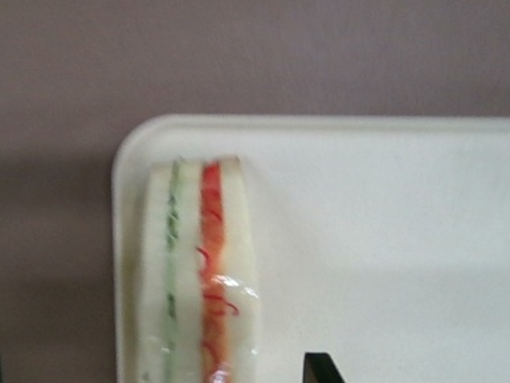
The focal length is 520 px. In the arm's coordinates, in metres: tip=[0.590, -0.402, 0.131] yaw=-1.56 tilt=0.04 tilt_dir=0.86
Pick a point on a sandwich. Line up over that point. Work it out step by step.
Sandwich: pixel (196, 328)
Spot straight below the gripper: (169, 299)
Gap right in the image ≈ 0.012 m
Gap up in the image ≈ -0.010 m
Image right, in the arm's axes = (cos(yaw), sin(yaw)) = (cos(-1.56), sin(-1.56)) = (0.011, -1.000)
Image up, in the arm's axes = (-sin(yaw), cos(yaw)) = (1.000, 0.011)
Move = gap right · image right + gap up · image up = 0.012 · (0.011, -1.000) + (-0.010) · (1.000, 0.011) = (-0.010, -0.012) m
New position = tip + move = (0.590, -0.402) + (-0.010, -0.012) = (0.580, -0.414) m
Distance to move = √((-0.010)² + (-0.012)²) = 0.016 m
Already lined up (within 0.02 m)? 0.016 < 0.02, so yes
